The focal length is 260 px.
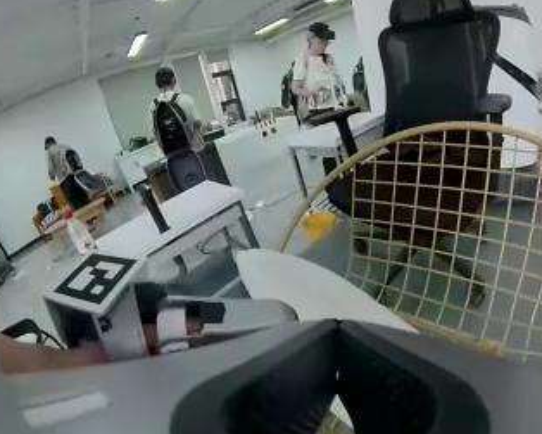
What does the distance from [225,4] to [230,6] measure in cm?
20.5

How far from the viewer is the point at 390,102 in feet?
3.259

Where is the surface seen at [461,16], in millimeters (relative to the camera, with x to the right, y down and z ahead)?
(659, -752, 626)

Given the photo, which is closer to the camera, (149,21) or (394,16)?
(394,16)

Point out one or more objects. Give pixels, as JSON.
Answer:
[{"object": "cushion", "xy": [299, 287]}]

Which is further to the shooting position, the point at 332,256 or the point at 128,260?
the point at 332,256

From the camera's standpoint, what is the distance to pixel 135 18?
3.602m

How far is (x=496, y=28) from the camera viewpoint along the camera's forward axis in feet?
1.815

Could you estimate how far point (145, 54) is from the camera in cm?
544.9

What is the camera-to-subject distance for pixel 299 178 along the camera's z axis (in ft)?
6.164

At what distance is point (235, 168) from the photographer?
411.3 cm

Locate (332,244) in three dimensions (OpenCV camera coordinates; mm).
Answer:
(327, 153, 1377)

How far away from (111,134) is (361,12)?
587.7cm

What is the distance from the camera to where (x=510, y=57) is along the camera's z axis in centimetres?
74.4

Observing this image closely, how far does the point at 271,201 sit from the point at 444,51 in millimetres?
2401

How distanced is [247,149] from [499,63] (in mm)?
3772

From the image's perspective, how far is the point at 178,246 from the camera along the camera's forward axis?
3.346 feet

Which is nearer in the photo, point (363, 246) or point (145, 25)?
point (363, 246)
